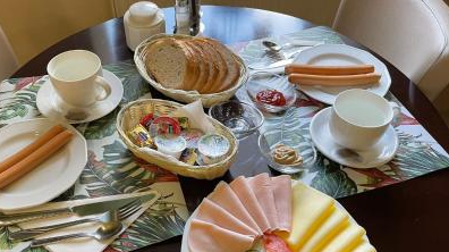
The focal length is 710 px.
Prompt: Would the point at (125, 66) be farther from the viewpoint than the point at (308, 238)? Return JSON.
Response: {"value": true}

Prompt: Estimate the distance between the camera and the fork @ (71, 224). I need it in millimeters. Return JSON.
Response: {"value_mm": 933}

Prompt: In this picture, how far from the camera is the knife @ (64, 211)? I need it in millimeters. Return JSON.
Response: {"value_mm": 947}

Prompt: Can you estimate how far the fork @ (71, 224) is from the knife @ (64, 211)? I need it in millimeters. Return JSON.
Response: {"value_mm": 24}

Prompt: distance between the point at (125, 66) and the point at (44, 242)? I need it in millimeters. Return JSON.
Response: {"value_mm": 393}

